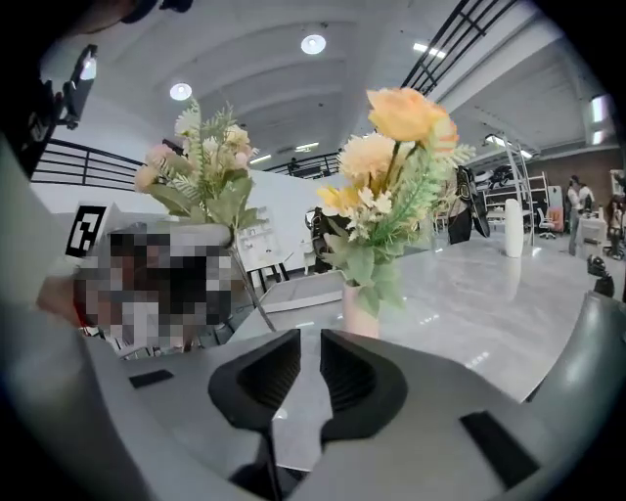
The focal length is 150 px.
Query: Pick the nearer of point <317, 328> and the small pink vase. Answer in a sentence. Don't guess: give null if it isn't shown.
Result: Between the small pink vase and point <317, 328>, the nearer to the camera turns out to be the small pink vase.
